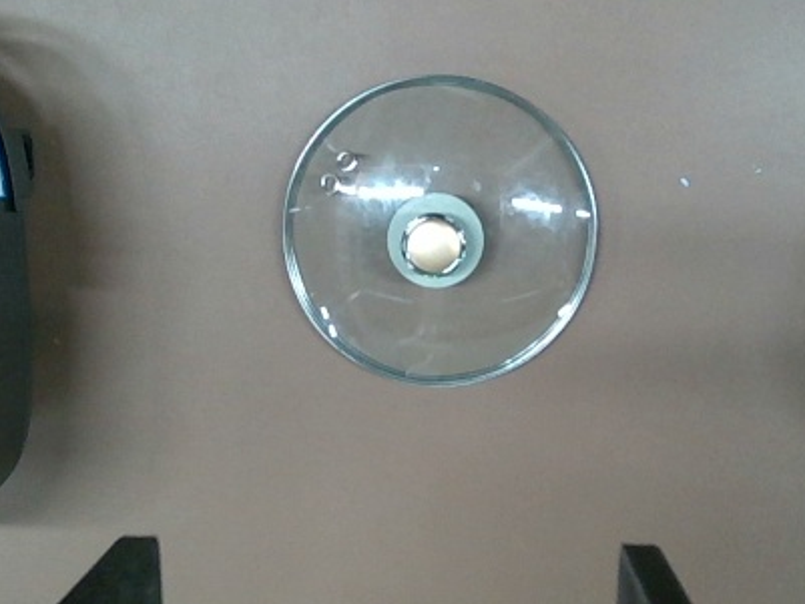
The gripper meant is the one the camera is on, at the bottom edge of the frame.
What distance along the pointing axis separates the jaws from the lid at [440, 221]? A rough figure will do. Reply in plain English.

Approx. 39 centimetres.

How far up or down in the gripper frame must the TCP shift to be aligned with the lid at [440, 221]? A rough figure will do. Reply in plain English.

Jog 8 centimetres up.

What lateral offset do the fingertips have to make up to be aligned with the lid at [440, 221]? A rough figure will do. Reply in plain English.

My estimate is 1 centimetre right.

